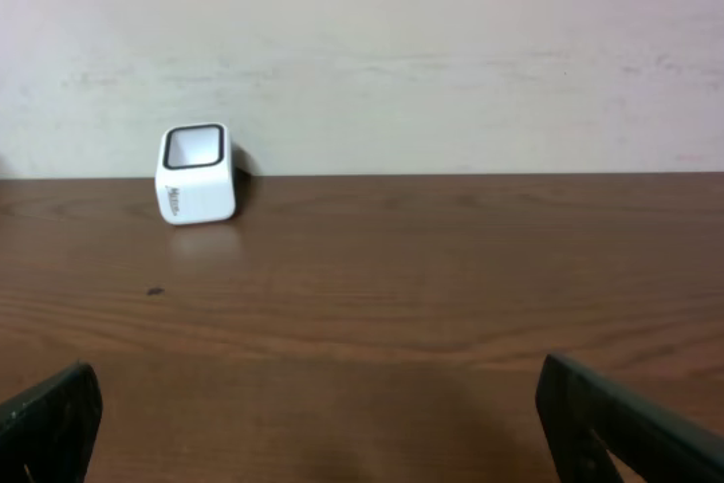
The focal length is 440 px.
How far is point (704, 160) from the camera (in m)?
0.538
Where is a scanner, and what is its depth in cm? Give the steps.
Position in the image: (196, 176)
Endpoints: (154, 177), (238, 170)
Span in the image = sqrt((238 - 154)^2 + (177 - 170)^2) = 84 px
Real span: about 9.5 cm
Distance from the camera = focal length * real span / span in the image = 440 * 9.5 / 84 = 49.8 cm
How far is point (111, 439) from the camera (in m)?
0.276
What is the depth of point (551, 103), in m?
0.528
